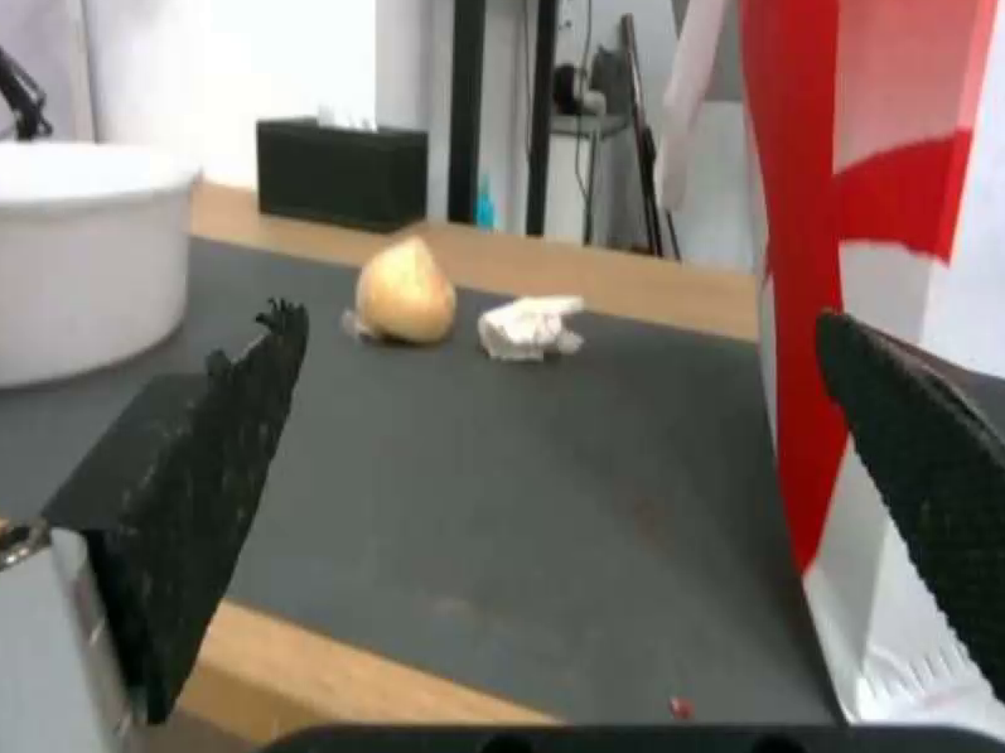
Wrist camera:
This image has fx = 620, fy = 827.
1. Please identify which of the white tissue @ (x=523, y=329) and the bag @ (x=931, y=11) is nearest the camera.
the bag
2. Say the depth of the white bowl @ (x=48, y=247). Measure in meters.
about 0.362 meters
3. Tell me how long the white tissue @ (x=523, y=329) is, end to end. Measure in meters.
about 0.068 meters
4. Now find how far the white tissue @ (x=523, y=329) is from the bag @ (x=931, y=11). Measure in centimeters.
about 32.3 centimeters
